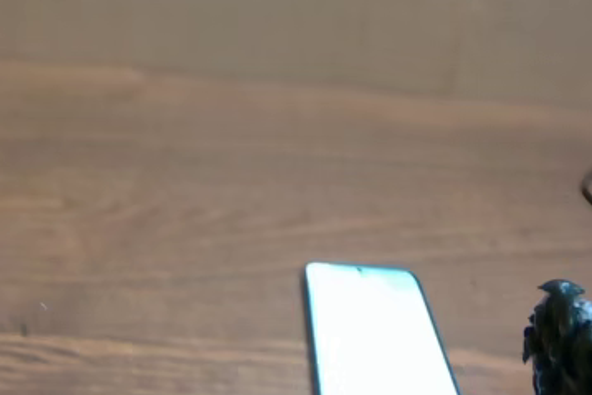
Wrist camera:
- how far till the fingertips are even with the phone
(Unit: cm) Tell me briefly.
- 12.4cm from the fingertips.
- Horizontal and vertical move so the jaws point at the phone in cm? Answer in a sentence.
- The move is 7.9cm right and 17.5cm down.
